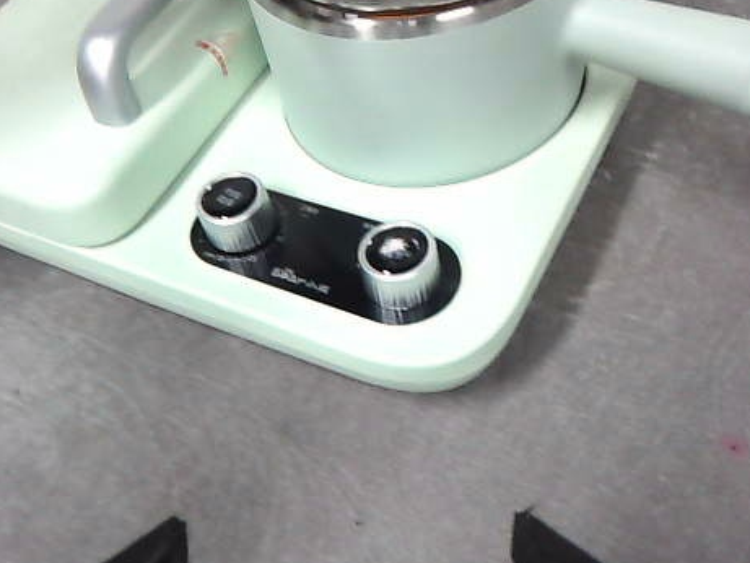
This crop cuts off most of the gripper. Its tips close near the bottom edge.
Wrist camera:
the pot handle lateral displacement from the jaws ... 12.7 cm to the right
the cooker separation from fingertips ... 19.2 cm
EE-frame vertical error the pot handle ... 8.2 cm up
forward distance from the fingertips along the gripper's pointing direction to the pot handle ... 19.8 cm
